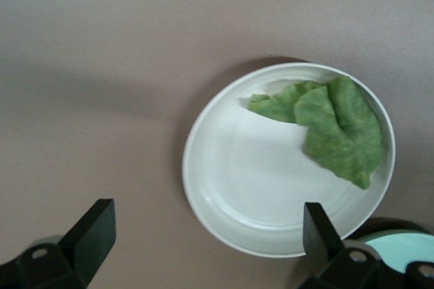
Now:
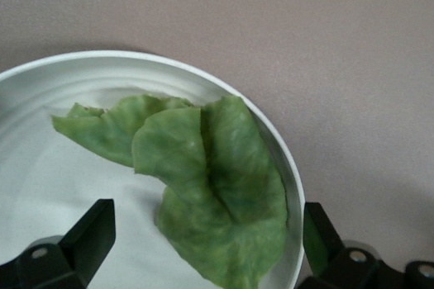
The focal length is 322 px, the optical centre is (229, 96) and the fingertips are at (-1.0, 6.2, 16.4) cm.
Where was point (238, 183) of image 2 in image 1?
[353, 122]
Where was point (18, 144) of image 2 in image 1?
[227, 120]
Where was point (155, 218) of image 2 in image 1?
[303, 148]
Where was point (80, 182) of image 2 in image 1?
[260, 134]
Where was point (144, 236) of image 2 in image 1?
[297, 159]
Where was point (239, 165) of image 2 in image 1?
[352, 113]
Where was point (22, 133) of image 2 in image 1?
[229, 114]
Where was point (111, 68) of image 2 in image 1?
[271, 73]
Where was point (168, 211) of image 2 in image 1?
[313, 143]
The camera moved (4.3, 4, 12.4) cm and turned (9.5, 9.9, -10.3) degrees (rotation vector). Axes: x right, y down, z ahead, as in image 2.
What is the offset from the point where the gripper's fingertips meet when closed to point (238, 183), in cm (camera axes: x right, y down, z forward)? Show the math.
In image 1: (353, 122)
Lens distortion: small
Corrected for the turn = (353, 122) rotated by (-9.5, -9.9, 10.3) degrees = (284, 191)
Shift in x = 284 − 238 = 46 px
Pixels from centre = 284 − 229 = 55 px
Depth = (focal length × move right − pixels from centre × move ahead) / shift = (322 × 4.3 − 55 × 12.4) / 46 = (1384.6 − 682) / 46 = 702.6 / 46 = 15.3 cm
Right of the camera = (x − centre x) × depth / focal length = (238 − 229) × 15.3 / 322 = 0.4 cm
Down from the camera = (y − centre y) × depth / focal length = (183 − 96) × 15.3 / 322 = 4.1 cm
Offset = (right, down, depth) − fingertips = (0.4, 4.1, 15.3) − (-1.0, 6.2, 16.4) = (1.4, -2.1, -1.1) cm
Would closing now pinch that exact spot? no
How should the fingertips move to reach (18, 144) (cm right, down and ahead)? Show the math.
In image 1: (227, 120)
Lens distortion: small
Corrected for the turn = (227, 120) rotated by (-9.5, -9.9, 10.3) degrees = (161, 170)
Shift in x = 161 − 18 = 143 px
Pixels from centre = 161 − 229 = -68 px
Depth = (focal length × move right − pixels from centre × move ahead) / shift = (322 × 4.3 − (-68) × 12.4) / 143 = (1384.6 − (-843.2)) / 143 = 2227.8 / 143 = 15.6 cm
Right of the camera ≈ -10.4 cm
Down from the camera ≈ 2.4 cm
Offset = (right, down, depth) − fingertips = (-10.4, 2.4, 15.6) − (-1.0, 6.2, 16.4) = (-9.4, -3.8, -0.8) cm
Would closing now pinch that exact spot? no
